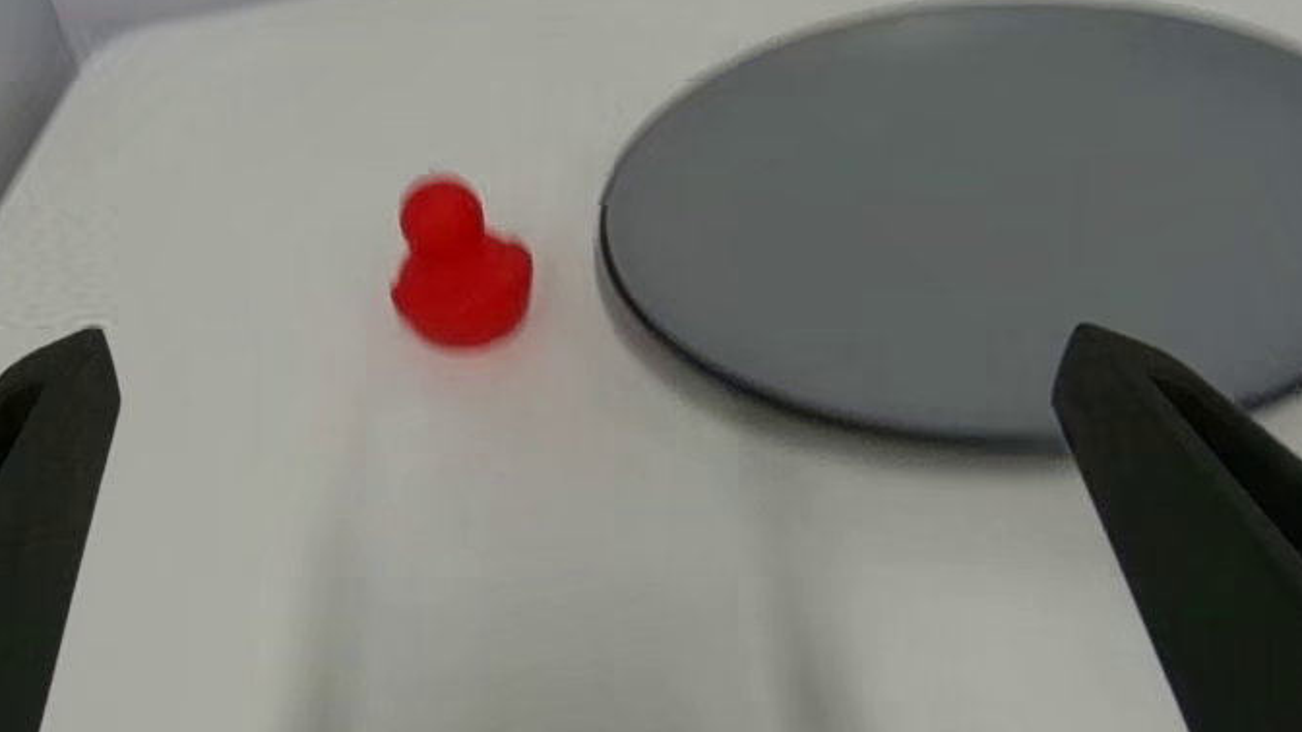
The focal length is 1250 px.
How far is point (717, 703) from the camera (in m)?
0.275
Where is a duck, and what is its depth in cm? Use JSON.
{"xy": [458, 266], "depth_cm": 37.9}
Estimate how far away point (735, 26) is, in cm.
51.7
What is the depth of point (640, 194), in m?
0.400
